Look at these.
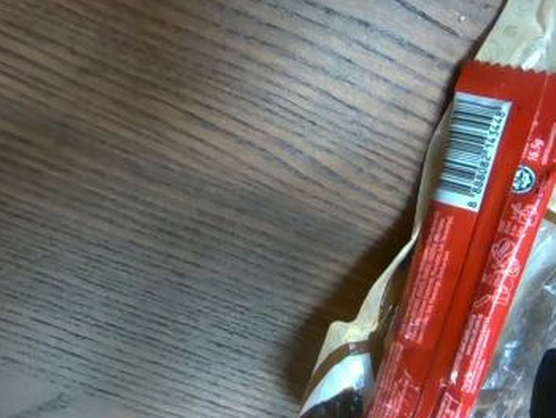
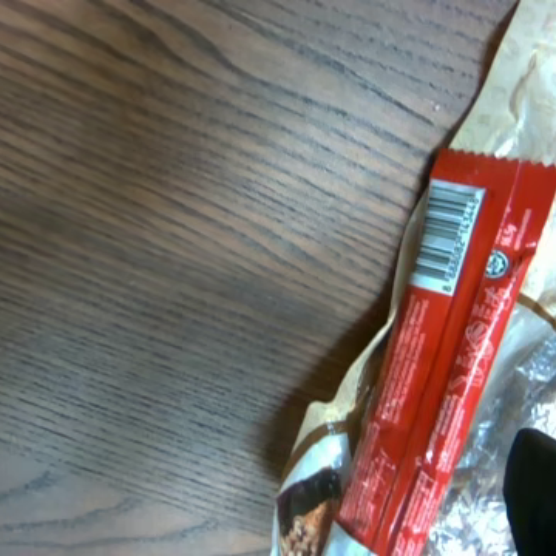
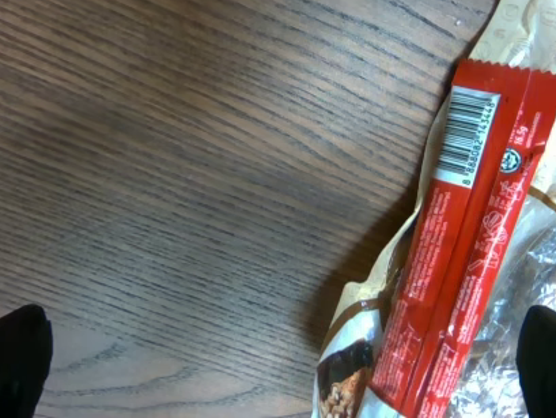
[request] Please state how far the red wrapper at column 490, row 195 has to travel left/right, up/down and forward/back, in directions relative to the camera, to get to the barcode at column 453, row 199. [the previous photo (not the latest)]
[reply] Left 0.9 cm / down 0.1 cm / forward 0.5 cm.
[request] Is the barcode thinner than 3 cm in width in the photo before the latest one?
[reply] Yes.
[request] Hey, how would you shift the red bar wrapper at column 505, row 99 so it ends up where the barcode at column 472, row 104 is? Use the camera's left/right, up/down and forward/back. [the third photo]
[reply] Left 0.9 cm / down 0.1 cm / forward 0.5 cm.
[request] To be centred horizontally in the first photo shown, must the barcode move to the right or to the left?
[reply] Left.
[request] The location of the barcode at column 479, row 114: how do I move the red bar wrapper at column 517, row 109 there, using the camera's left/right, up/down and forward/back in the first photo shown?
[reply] Left 0.9 cm / down 0.1 cm / forward 0.5 cm.
